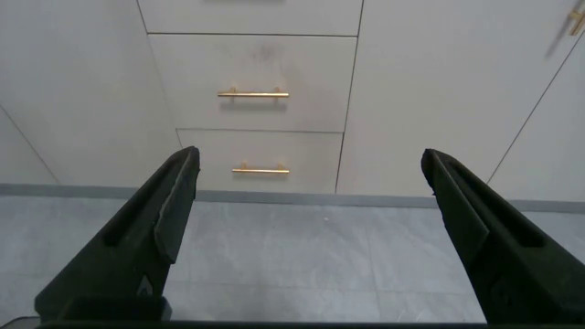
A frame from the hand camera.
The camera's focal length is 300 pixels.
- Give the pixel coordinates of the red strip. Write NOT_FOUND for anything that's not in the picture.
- NOT_FOUND
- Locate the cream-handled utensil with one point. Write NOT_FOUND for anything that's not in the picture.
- NOT_FOUND
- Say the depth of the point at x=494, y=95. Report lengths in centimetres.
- 67.3 centimetres, roughly.
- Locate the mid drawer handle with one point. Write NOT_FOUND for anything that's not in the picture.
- x=253, y=93
